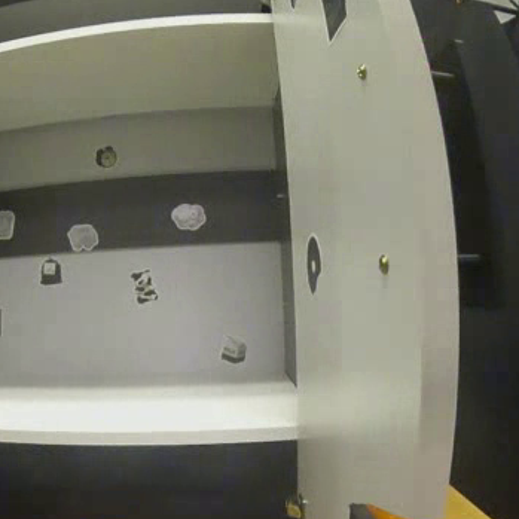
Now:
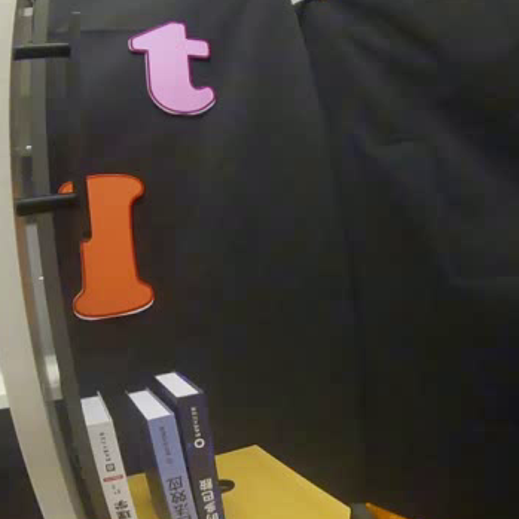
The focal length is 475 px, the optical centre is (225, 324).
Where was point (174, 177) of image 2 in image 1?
hidden
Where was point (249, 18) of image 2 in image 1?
[464, 39]
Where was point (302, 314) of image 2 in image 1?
[517, 354]
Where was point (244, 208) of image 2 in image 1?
[474, 240]
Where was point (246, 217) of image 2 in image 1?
[475, 250]
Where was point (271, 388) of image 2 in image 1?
[477, 427]
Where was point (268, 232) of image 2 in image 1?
[494, 267]
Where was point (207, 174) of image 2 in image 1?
hidden
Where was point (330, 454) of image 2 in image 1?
[515, 498]
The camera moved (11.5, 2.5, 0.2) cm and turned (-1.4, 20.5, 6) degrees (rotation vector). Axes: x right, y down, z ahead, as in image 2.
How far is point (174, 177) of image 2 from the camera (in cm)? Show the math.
Match in image 1: hidden, so can't triangulate
Depth by eye ≈ 95.0 cm
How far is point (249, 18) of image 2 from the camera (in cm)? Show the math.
Match in image 1: (464, 39)
Lens distortion: too large to triangulate
Depth by eye ≈ 101.6 cm
